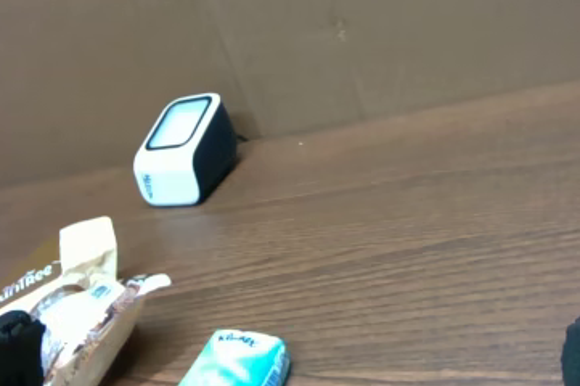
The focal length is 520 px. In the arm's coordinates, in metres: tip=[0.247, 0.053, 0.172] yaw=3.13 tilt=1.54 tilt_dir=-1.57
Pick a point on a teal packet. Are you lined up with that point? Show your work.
Teal packet: at (222, 385)
Where the gripper would land, going straight down: below the image
Gap right in the image: about -0.108 m
Gap up in the image: about 0.141 m
Image right, in the arm's axes = (cos(yaw), sin(yaw)) = (cos(3.13), sin(3.13)) = (-1.000, 0.012)
Image up, in the arm's axes = (-sin(yaw), cos(yaw)) = (-0.012, -1.000)
Move = gap right * image right + gap up * image up = -0.108 * (-1.000, 0.012) + 0.141 * (-0.012, -1.000) = (0.106, -0.142) m
Goal = tip + move = (0.247, 0.053) + (0.106, -0.142) = (0.353, -0.089) m
Length of the move = sqrt(0.106^2 + (-0.142)^2) = 0.177 m
Lined up (within 0.02 m)? 0.177 >= 0.02, so no
